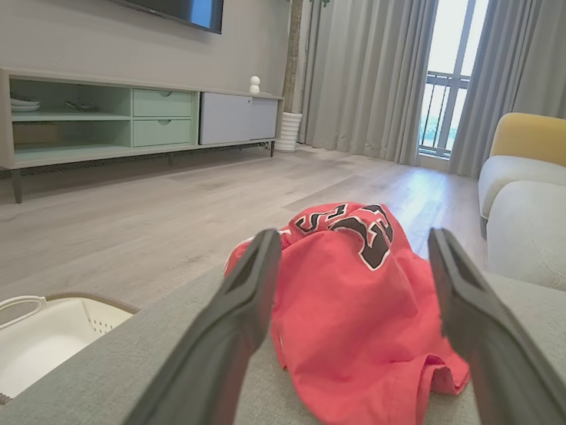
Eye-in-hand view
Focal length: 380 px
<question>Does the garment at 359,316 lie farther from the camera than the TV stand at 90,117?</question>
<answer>no</answer>
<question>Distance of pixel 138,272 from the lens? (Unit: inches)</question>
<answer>46.7 in</answer>
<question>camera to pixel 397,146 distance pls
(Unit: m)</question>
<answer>3.689 m</answer>
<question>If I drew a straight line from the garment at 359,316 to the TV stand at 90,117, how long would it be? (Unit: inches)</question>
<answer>72.0 in</answer>
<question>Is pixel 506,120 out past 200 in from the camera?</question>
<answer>no</answer>
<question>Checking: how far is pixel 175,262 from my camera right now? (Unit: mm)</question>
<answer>1264 mm</answer>
